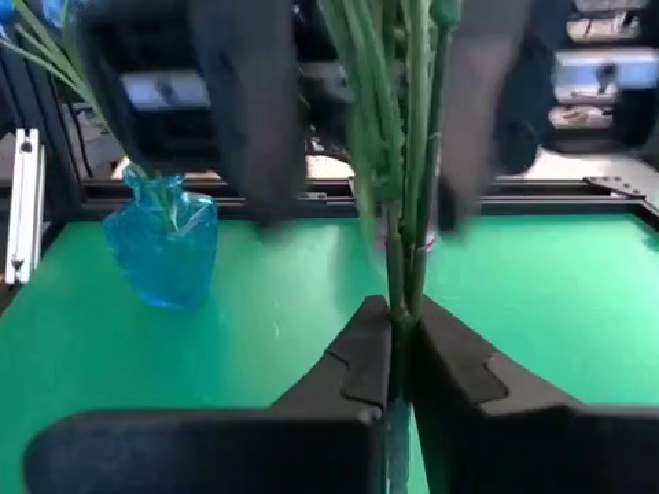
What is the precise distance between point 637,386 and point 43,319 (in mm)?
494

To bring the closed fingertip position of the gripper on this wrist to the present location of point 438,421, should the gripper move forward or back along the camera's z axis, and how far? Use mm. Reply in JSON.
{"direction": "back", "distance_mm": 33}

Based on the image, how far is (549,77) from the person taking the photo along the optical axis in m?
0.124

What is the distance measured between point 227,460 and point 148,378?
1.106ft

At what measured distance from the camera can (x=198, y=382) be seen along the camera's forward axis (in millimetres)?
336

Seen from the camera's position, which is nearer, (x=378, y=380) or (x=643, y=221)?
(x=378, y=380)

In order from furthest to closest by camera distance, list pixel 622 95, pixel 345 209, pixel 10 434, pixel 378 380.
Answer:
pixel 345 209
pixel 10 434
pixel 622 95
pixel 378 380

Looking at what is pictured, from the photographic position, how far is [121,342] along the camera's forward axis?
36.6cm

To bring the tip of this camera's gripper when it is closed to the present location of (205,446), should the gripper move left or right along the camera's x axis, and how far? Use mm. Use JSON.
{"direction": "left", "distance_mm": 25}

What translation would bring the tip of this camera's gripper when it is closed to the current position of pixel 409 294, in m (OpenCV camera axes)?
(0.002, -0.008, -0.014)

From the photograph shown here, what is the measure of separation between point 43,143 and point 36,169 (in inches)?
1.27

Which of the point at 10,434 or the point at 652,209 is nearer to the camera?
the point at 10,434

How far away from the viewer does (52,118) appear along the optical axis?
0.451 meters

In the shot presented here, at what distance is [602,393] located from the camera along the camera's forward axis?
341 millimetres

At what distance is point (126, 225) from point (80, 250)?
0.515 ft

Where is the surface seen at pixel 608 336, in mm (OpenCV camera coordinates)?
(256, 82, 394)

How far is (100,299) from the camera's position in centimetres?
40.6

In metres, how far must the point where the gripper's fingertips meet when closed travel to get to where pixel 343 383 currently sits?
0.046

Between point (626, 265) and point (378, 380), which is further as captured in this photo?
point (626, 265)

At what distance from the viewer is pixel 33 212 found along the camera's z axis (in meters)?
0.438

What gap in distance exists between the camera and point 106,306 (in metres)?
0.398

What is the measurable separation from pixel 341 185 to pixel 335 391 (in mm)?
520

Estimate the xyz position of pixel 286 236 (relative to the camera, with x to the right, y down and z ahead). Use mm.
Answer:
(-48, -12, 504)

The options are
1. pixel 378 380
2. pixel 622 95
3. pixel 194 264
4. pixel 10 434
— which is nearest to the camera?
pixel 378 380

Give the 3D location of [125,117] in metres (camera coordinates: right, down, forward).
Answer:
(-0.064, -0.041, 0.143)

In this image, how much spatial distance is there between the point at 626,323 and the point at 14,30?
539 mm

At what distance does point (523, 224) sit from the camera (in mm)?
552
